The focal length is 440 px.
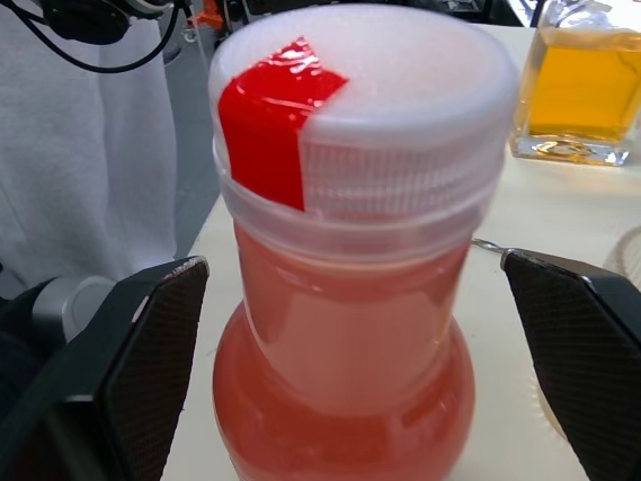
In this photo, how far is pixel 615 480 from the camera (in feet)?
0.22

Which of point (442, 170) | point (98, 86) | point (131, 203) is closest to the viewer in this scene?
point (442, 170)

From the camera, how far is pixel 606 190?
0.34 metres

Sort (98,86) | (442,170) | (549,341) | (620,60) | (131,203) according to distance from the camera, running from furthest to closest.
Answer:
(131,203), (98,86), (620,60), (549,341), (442,170)

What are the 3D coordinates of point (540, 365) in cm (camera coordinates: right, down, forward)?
(4.2, 2.4, 8.4)

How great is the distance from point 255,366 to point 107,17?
31.8 cm

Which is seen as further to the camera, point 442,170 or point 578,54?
point 578,54

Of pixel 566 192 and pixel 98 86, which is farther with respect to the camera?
pixel 98 86

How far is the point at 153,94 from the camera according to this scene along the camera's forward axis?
70.5cm

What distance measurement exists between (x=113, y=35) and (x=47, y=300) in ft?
0.83

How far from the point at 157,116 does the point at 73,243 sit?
0.812 ft

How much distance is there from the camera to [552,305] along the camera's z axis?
8.0cm

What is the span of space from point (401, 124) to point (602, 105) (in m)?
0.36

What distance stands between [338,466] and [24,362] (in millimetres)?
384

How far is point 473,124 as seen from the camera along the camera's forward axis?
0.179 feet

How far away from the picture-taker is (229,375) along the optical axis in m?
0.10

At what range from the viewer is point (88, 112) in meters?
0.58

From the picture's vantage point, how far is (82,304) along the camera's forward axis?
0.42 m

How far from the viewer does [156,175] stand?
80.8 cm

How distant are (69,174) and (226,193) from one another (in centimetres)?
64.6

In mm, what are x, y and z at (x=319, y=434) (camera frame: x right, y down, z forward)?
(0, 39, 88)

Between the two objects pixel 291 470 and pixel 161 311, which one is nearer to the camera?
pixel 161 311

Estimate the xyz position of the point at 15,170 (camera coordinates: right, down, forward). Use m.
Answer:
(-0.396, -0.091, 0.559)
